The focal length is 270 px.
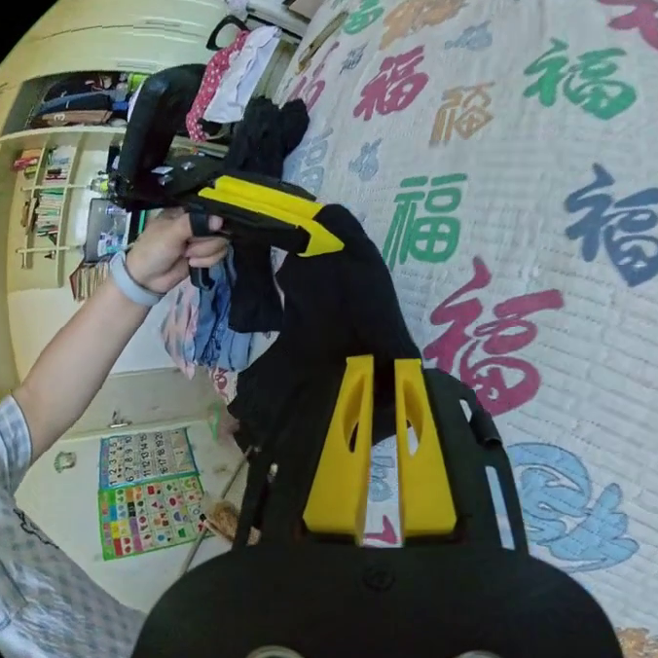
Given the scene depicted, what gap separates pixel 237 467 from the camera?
1591 millimetres

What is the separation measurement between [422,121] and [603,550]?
41.4 cm

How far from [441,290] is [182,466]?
6.169 ft

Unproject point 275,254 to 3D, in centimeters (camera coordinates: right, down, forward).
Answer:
(-9.0, -12.3, 45.6)

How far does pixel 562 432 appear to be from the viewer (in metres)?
0.129

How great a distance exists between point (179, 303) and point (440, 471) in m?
0.628

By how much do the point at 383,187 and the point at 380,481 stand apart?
314 mm

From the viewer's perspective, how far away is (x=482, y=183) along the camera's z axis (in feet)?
0.602

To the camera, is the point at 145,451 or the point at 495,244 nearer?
the point at 495,244

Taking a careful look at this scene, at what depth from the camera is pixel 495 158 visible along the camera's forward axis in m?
0.173

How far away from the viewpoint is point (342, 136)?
0.340m

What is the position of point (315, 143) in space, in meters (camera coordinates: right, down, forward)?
(-0.033, -0.295, 0.395)

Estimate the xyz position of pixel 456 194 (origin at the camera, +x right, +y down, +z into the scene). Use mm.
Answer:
(101, -117, 203)

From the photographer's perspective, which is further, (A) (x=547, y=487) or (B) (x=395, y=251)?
(B) (x=395, y=251)

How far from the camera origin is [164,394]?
2.106 metres

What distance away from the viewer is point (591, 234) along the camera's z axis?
0.120 metres

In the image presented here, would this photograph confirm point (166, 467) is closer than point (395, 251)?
No

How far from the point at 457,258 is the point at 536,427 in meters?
0.143

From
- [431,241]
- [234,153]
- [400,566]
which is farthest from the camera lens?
[234,153]

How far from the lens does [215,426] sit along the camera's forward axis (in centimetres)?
173.0

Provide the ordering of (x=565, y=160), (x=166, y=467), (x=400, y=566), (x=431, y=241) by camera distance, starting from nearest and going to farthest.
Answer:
(x=400, y=566)
(x=565, y=160)
(x=431, y=241)
(x=166, y=467)

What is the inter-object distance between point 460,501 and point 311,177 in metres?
0.438

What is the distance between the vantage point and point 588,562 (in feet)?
0.292
